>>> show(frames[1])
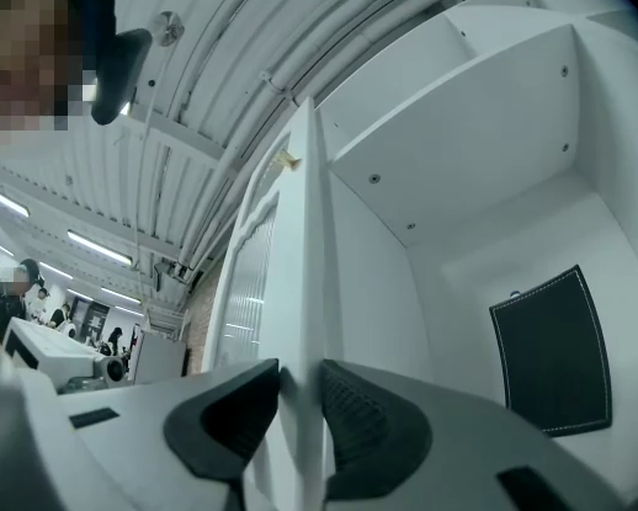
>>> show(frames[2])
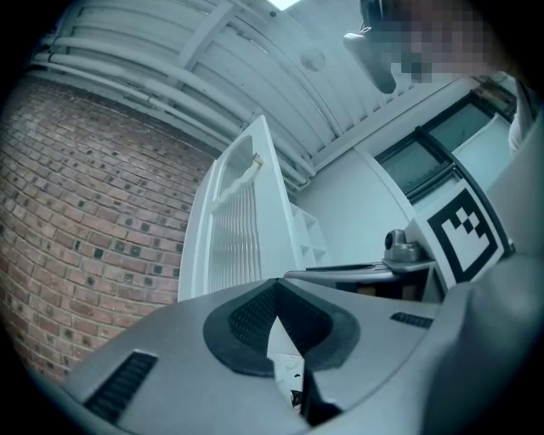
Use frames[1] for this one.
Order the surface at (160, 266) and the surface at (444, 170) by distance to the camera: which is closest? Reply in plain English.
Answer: Going with the surface at (444, 170).
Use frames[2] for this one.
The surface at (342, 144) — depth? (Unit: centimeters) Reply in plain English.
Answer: Close to 143.9 centimeters.
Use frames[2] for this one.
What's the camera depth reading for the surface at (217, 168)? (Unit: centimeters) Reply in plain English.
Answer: 50.9 centimeters or so.
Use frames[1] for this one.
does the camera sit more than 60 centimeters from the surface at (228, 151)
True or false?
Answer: True.
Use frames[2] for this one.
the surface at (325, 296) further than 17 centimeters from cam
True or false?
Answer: False.
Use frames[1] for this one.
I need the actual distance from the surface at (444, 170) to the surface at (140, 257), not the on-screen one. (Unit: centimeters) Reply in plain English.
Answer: Around 404.0 centimeters.
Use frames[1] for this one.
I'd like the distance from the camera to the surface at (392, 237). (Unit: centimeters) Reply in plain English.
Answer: I'd say 32.7 centimeters.
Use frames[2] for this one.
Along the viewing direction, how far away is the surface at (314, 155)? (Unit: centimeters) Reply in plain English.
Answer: 172.0 centimeters.
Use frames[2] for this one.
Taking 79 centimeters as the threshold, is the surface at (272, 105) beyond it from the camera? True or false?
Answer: True.
